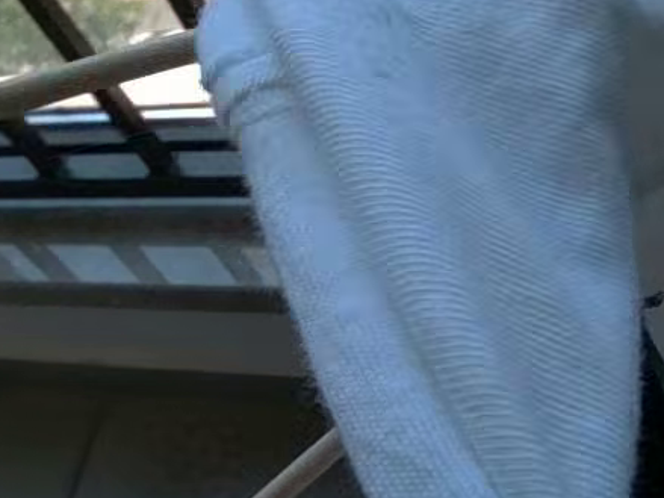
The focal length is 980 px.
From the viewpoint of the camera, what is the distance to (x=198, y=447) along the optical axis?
43.65 inches

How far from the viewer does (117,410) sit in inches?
46.02

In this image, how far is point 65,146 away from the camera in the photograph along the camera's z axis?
95.3 centimetres

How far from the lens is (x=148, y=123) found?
0.897 meters

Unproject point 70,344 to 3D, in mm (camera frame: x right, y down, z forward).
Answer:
(-292, 109, 1138)

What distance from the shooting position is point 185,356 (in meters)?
1.086

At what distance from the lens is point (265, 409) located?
109.6cm

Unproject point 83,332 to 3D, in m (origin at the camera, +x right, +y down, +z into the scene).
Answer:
(-0.268, 0.093, 1.105)

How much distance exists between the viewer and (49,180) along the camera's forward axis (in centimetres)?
96.2

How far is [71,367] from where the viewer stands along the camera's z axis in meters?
1.194

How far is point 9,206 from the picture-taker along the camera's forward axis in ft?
3.325
